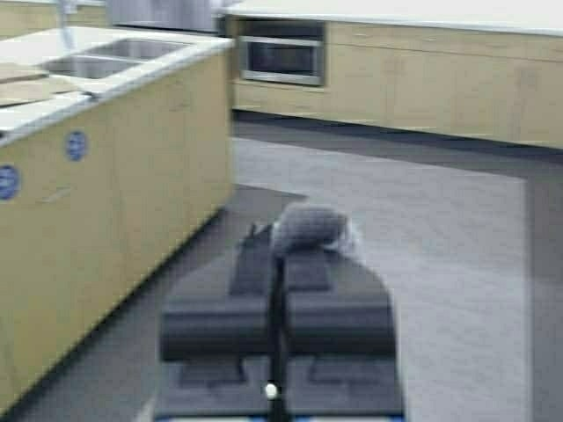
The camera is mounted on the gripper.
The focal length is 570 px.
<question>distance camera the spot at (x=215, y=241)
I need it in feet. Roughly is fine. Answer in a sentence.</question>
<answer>The spot at (x=215, y=241) has a depth from the camera of 8 ft.</answer>
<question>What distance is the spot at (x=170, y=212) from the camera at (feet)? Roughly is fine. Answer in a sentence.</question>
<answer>Seen from the camera, the spot at (x=170, y=212) lies at a depth of 7 ft.</answer>
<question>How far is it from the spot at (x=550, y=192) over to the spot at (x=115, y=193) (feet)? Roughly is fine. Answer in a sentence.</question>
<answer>The segment joining the spot at (x=550, y=192) and the spot at (x=115, y=193) has a length of 7 ft.</answer>
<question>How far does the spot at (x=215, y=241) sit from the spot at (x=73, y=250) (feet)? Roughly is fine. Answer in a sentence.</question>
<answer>The distance of the spot at (x=73, y=250) from the spot at (x=215, y=241) is about 3 ft.</answer>
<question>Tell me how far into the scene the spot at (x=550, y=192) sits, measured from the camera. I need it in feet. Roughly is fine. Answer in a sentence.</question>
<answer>Measured from the camera, the spot at (x=550, y=192) is 10 ft away.</answer>
